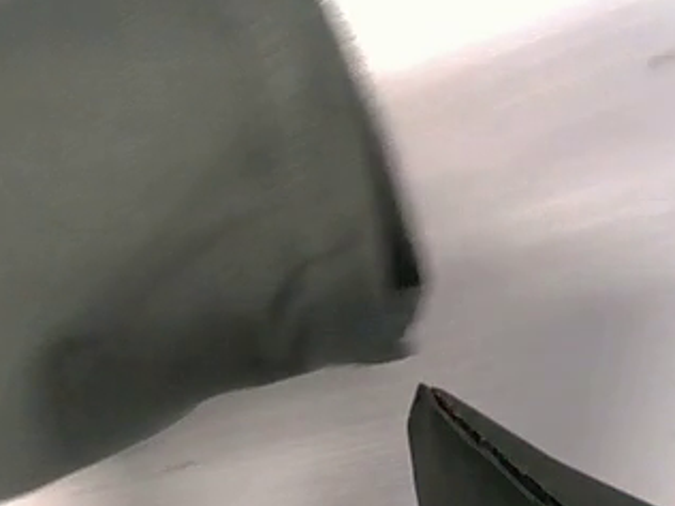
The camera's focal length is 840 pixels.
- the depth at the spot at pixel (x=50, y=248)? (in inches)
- 6.5 in
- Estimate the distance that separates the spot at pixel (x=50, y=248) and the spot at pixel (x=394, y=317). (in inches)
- 2.8 in
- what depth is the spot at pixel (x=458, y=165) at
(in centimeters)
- 16.0 cm
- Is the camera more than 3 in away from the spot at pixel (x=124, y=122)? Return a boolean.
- True
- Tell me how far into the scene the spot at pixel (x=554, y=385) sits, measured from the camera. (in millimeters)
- 173 mm
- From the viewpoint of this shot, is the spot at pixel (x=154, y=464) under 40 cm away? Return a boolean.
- True
